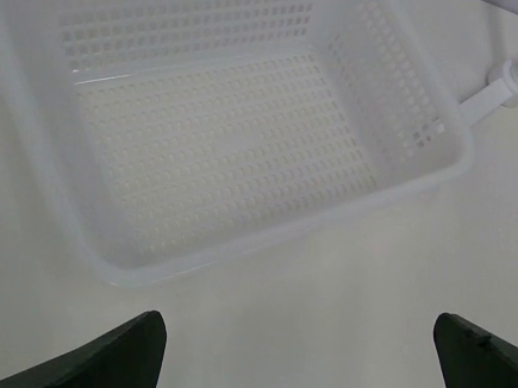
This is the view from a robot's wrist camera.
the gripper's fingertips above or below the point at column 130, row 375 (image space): above
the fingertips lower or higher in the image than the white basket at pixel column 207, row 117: lower
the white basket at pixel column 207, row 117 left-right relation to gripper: left
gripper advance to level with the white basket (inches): 12.8
